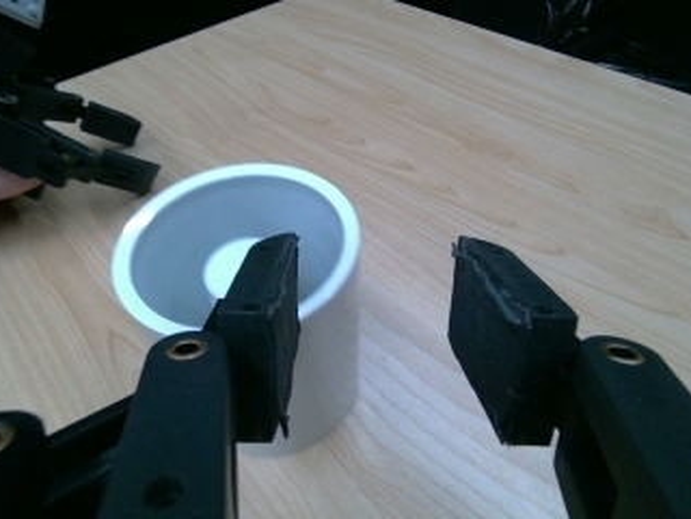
what depth is the surface at (681, 321) at

24.5 centimeters

the depth at the surface at (426, 416)?

21.6 centimeters

Which is more close to camera, the surface at (372, 76) or the cup at (324, 325)?

the cup at (324, 325)

So which is further, the surface at (316, 228) or the surface at (68, 141)?

the surface at (68, 141)

The cup at (324, 325) is how far from the surface at (372, 76)?

34.9 centimeters

Guess how far the surface at (5, 403) is from the lens.

22.8 centimeters

How far off is the surface at (171, 362) from whoever took this picture?

6.6 centimeters

